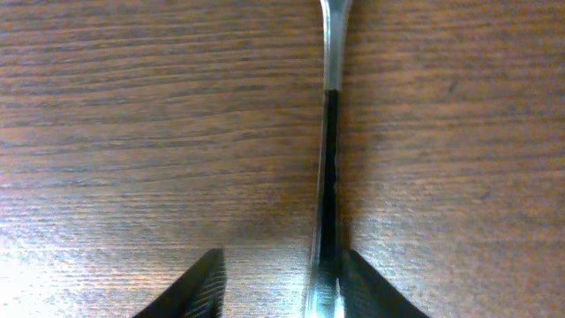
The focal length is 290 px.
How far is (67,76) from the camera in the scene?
8.8 centimetres

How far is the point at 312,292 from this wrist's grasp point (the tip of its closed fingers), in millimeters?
18

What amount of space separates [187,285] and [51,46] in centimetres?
8.2

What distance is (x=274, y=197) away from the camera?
3.69 inches

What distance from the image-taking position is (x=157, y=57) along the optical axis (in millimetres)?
87

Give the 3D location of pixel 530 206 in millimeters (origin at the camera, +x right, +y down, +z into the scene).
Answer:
(82, 16, 93)

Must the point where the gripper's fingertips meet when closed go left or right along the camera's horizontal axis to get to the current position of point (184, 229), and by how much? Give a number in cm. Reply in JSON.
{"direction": "left", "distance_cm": 3.2}

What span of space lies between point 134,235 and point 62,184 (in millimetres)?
29

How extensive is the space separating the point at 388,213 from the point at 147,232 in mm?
81

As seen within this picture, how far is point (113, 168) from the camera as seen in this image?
9.3cm

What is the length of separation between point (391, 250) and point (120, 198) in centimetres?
9.2

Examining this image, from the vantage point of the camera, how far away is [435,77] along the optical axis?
0.284ft

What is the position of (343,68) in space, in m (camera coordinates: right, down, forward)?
(0.019, -0.027, 0.087)

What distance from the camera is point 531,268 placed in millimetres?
97

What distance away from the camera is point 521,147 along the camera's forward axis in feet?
0.295

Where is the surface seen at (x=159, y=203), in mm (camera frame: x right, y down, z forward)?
(-40, 15, 95)

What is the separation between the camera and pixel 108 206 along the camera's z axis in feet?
0.312

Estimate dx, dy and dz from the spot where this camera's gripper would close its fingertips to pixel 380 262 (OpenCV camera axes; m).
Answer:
(0.034, 0.001, 0.002)

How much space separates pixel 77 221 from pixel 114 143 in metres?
0.031

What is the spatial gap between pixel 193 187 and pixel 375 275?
6.0cm

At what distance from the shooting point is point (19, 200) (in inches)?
3.74
